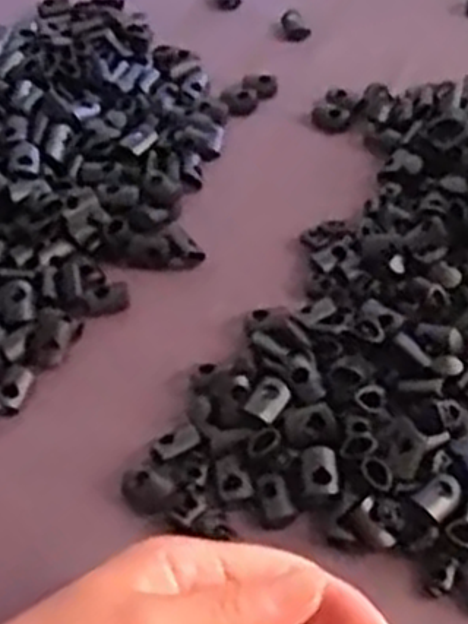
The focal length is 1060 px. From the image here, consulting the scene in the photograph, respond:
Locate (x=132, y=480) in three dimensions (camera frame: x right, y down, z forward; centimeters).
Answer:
(-4.1, 6.7, 43.6)

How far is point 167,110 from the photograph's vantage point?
0.572 meters

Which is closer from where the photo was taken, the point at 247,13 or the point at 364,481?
the point at 364,481

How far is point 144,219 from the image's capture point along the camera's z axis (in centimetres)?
52.0

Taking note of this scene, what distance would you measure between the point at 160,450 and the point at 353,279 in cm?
12.1

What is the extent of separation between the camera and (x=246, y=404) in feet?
1.440

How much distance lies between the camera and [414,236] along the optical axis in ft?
1.590

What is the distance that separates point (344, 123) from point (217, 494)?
23.6cm

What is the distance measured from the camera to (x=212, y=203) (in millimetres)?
532

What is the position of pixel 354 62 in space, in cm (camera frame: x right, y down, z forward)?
(7.1, -14.8, 61.2)

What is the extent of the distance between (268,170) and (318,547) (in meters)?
0.210

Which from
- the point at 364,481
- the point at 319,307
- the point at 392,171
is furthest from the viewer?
the point at 392,171

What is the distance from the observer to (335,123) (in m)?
0.574

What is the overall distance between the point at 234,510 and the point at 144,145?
0.691 feet

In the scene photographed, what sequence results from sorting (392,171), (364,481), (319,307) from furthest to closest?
1. (392,171)
2. (319,307)
3. (364,481)

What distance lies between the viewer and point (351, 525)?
41.2 centimetres

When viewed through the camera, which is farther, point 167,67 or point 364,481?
point 167,67

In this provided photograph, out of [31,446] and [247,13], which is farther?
[247,13]

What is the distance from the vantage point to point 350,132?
0.570 meters

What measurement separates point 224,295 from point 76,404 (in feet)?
0.282

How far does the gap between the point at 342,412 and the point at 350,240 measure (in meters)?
0.107

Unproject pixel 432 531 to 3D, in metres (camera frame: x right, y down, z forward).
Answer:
(0.076, 0.083, 0.406)

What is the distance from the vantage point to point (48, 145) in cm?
53.8
